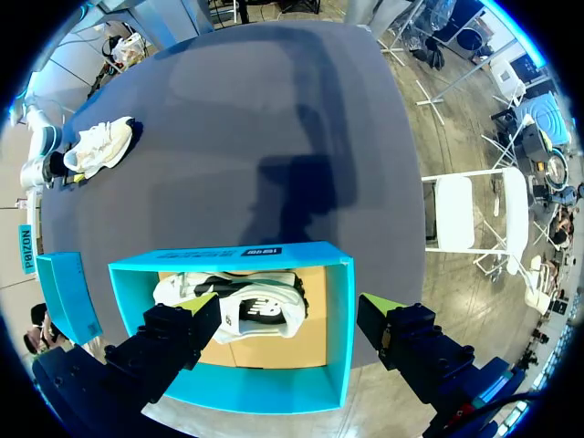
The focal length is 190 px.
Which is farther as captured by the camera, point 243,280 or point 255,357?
point 255,357

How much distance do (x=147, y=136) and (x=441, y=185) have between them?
1190 mm

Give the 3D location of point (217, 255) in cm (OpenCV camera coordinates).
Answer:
(-10.9, 4.7, 27.2)

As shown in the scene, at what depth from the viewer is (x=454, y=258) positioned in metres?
1.182

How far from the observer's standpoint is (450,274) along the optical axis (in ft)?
3.893

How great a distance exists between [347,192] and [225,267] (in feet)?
0.830

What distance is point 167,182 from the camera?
341 mm

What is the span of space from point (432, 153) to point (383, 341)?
161.8cm

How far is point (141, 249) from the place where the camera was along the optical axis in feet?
1.128

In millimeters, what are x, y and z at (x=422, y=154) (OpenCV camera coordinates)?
(981, -514, 1127)

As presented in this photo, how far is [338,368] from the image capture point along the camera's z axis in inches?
9.91

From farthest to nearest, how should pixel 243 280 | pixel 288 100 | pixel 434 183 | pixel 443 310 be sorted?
pixel 443 310 → pixel 434 183 → pixel 288 100 → pixel 243 280

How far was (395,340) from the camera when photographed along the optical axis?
6.1cm

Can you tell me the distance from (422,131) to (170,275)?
171.7 cm

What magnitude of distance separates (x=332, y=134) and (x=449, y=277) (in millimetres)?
1663

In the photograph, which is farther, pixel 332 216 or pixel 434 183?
pixel 434 183

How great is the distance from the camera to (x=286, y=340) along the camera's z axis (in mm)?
351

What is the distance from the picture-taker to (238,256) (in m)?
0.250

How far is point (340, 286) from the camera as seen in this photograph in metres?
0.243

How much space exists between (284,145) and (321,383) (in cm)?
48.9

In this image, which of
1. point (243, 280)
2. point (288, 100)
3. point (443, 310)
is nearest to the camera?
point (243, 280)

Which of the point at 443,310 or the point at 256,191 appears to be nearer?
the point at 256,191

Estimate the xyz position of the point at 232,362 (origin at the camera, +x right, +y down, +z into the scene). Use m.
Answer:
(-0.136, 0.325, 0.349)
